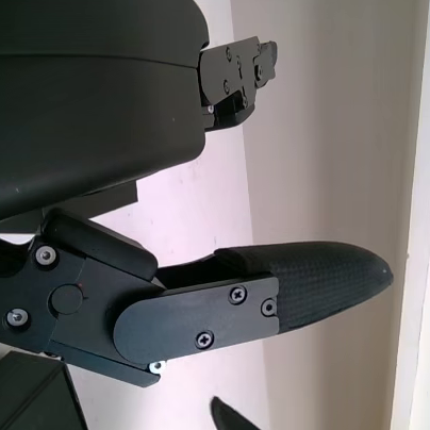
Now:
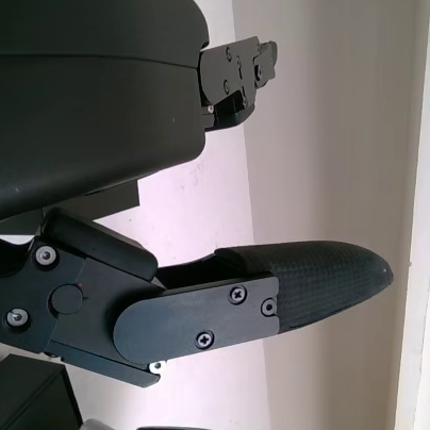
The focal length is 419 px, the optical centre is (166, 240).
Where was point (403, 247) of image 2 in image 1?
[401, 240]
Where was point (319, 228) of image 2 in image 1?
[317, 221]
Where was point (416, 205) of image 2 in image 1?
[414, 199]
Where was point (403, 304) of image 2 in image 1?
[401, 297]
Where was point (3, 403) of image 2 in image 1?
[5, 400]
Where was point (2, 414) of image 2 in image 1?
[5, 411]
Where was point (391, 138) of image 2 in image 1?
[388, 132]
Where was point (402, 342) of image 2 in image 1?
[399, 334]
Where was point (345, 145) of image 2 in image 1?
[343, 139]
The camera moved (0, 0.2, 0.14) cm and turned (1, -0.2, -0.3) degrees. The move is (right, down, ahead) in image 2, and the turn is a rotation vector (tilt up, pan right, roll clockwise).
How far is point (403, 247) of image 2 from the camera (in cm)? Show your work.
Match in image 1: (401, 240)
Lens distortion: small
With the camera's turn undone = (401, 240) rotated by (-1, 0.2, 0.3) degrees = (403, 249)
Shift in y = 249 - 247 = 2 px, too small to triangulate
Depth ≈ 35.6 cm
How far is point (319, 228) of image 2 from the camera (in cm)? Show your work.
Match in image 1: (317, 221)
Lens distortion: small
With the camera's turn undone = (317, 221) rotated by (-1, 0.2, 0.3) degrees = (319, 229)
Shift in y = 229 - 228 = 1 px, too small to triangulate
Depth ≈ 39.7 cm
